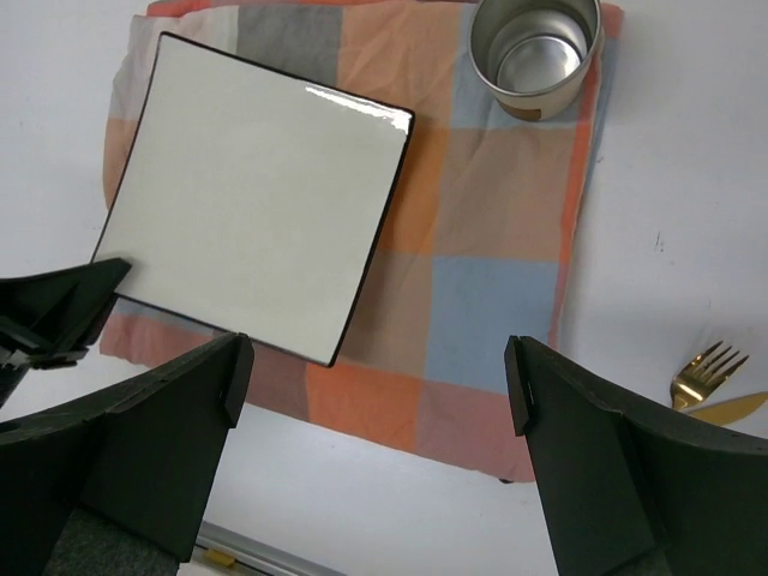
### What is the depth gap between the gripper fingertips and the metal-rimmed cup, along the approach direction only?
Approximately 28.7 cm

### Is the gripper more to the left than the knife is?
Yes

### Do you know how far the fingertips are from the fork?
Approximately 29.2 cm

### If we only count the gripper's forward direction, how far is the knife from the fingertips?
Approximately 6.2 cm

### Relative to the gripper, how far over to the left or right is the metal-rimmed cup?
Right by 11.1 cm

